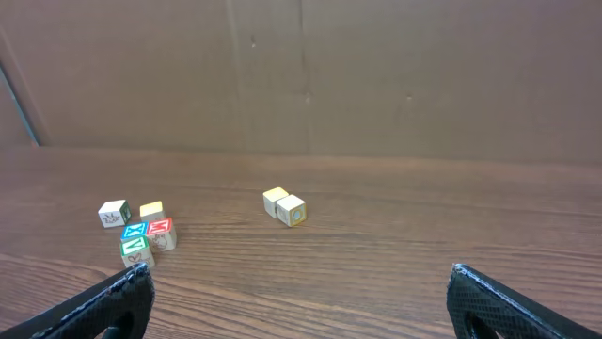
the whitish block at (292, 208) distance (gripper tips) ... 12.7 inches
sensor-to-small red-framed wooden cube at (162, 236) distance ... 15.4 inches
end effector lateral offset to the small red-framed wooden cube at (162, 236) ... left by 7.0 inches
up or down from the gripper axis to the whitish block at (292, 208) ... down
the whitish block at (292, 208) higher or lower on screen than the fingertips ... higher
